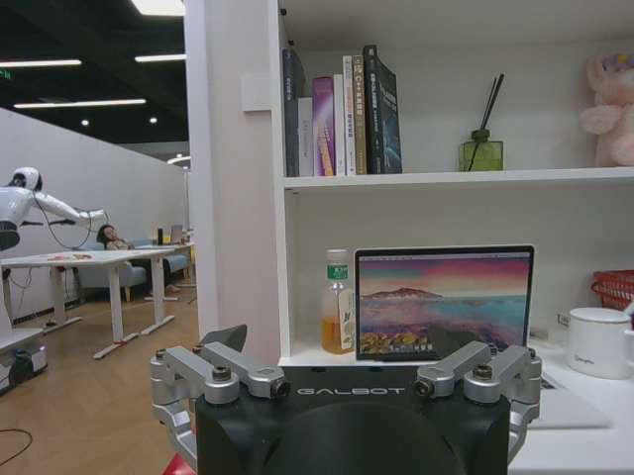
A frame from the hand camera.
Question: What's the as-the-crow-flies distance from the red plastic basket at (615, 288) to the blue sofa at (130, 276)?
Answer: 5.060 meters

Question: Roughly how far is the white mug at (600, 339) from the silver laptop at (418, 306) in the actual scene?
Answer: 0.285 meters

